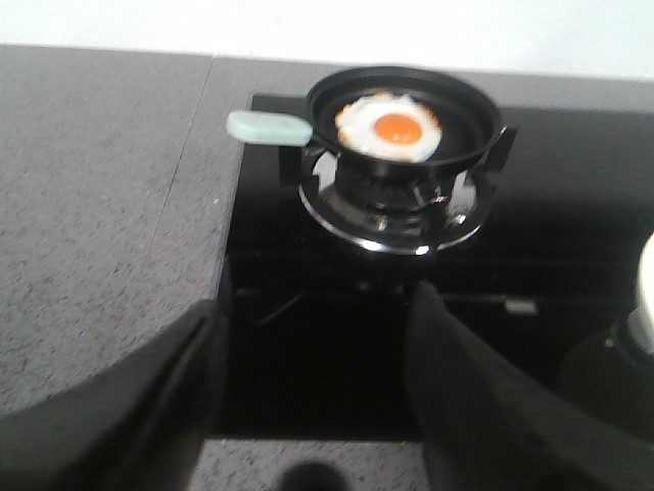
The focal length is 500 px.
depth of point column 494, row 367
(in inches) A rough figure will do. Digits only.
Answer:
4
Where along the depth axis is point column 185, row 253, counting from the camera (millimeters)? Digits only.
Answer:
408
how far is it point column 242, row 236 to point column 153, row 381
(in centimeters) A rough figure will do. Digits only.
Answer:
34
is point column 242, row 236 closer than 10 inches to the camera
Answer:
Nope.
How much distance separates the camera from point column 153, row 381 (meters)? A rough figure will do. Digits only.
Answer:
0.08
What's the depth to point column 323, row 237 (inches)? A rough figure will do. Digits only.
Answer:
17
